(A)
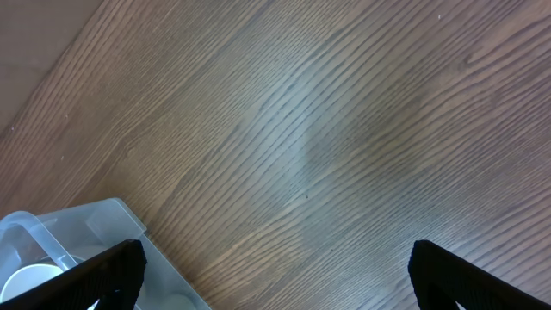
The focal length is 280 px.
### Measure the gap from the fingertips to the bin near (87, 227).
13.4 in

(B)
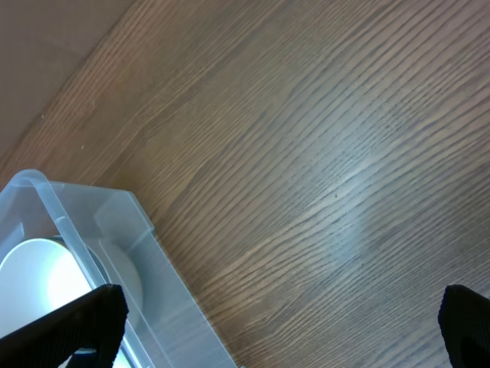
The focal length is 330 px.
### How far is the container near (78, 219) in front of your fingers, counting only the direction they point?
8.5 in

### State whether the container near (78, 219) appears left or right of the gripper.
left

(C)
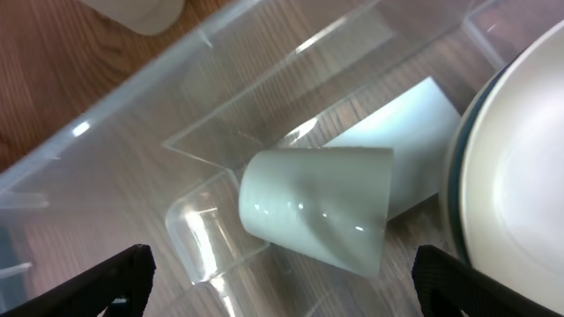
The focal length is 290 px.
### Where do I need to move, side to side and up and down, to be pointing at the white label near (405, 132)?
3.6 in right, then 0.0 in up

